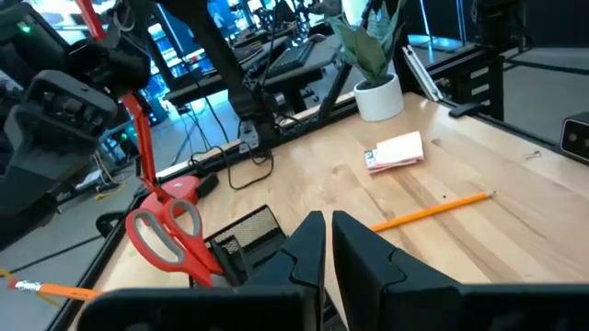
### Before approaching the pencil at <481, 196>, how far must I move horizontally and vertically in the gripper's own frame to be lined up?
21.1 cm right / 9.7 cm down

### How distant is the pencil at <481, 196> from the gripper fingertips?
32.4 cm

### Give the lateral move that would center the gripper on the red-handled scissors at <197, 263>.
12.5 cm left

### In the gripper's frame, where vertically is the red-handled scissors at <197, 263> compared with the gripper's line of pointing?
16.4 cm down

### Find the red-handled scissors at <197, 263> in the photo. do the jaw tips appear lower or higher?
higher

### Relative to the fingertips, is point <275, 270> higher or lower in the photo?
lower

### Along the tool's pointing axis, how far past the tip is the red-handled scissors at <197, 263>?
18.8 cm

